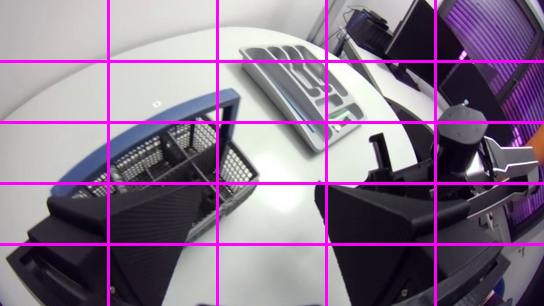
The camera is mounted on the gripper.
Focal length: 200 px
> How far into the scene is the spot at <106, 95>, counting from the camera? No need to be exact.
35 centimetres.
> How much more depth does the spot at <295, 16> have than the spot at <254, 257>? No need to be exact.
65 centimetres.
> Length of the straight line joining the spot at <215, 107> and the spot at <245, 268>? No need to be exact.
26 centimetres.
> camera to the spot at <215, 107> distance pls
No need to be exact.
19 centimetres.
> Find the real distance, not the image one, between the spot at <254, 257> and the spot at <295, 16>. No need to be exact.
116 centimetres.
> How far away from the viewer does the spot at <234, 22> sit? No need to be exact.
72 centimetres.
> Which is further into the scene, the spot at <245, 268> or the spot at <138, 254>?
The spot at <245, 268>.
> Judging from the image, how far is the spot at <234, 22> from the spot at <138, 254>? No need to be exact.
89 centimetres.
